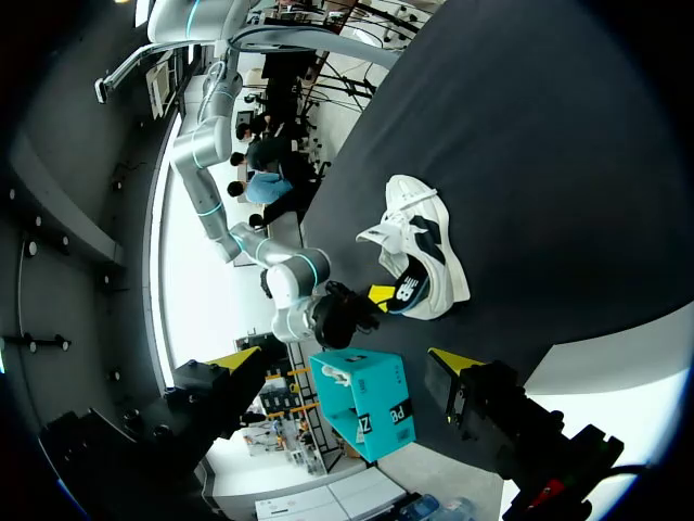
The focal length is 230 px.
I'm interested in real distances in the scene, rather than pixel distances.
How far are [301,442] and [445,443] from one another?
3.012 meters

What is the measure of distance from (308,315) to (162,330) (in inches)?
119.59

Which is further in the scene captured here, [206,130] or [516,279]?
[206,130]

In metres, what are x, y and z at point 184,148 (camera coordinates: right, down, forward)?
(-0.432, -0.318, 0.446)

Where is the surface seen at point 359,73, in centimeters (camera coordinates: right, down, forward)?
(14.8, -194.1, 170.1)

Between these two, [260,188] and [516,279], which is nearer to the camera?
[516,279]

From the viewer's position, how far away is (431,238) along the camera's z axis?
36.8cm

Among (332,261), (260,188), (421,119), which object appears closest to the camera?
(421,119)

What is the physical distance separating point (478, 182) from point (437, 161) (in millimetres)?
103

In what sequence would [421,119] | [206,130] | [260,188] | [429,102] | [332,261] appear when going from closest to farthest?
[429,102], [421,119], [206,130], [332,261], [260,188]

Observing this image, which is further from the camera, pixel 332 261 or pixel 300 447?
pixel 300 447

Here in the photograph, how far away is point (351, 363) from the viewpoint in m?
0.601

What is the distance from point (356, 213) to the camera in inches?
27.28

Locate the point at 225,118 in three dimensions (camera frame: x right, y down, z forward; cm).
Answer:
(-33.8, -41.5, 48.3)

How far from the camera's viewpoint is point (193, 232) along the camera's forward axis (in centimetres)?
297.9

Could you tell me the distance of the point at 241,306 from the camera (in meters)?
3.057

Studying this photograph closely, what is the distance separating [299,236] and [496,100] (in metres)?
3.759

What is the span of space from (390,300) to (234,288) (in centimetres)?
322.1

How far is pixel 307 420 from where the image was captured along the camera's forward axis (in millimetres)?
2502

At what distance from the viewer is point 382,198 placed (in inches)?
22.10

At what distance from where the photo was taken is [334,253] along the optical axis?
0.881m

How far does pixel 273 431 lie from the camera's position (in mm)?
2700

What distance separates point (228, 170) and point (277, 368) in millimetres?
3319
